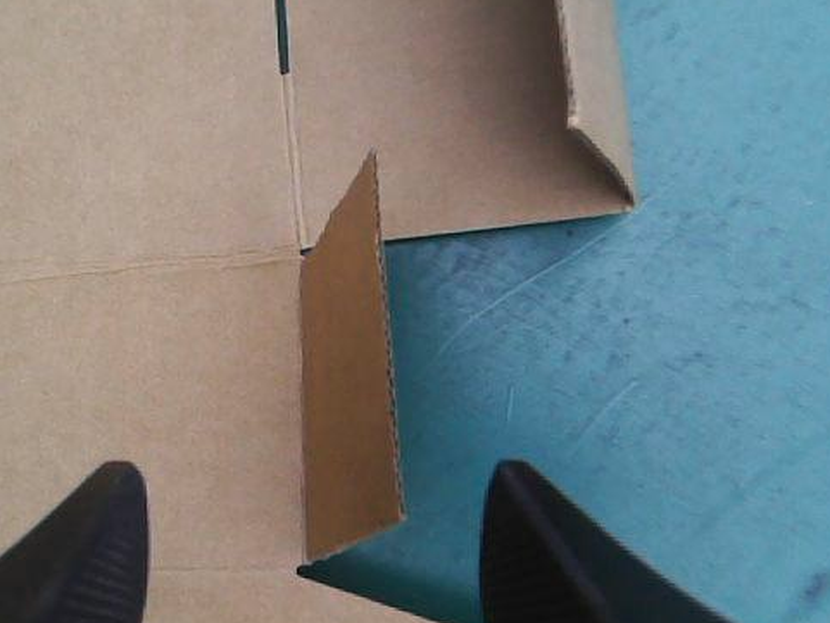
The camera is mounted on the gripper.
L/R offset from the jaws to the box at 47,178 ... Left 91 mm.
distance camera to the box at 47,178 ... 303 mm.
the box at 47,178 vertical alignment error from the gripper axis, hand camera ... Up 6 mm.
